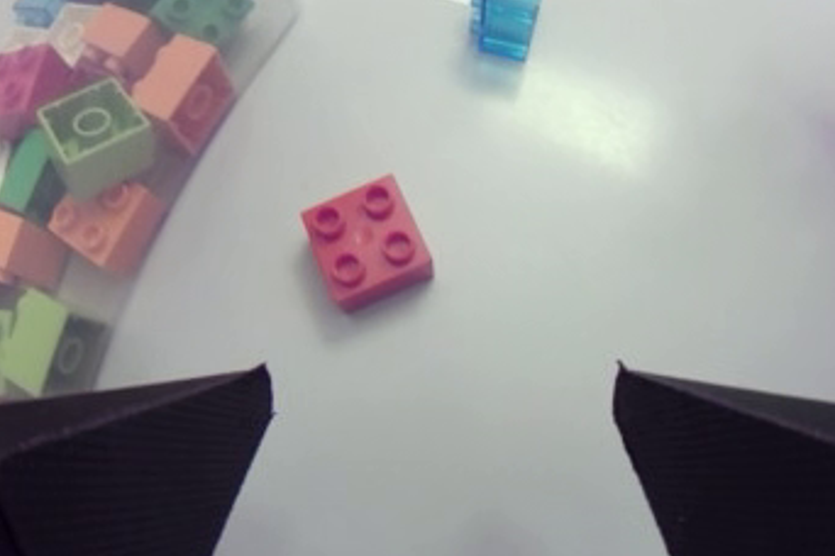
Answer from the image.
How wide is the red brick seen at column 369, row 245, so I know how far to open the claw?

32 mm

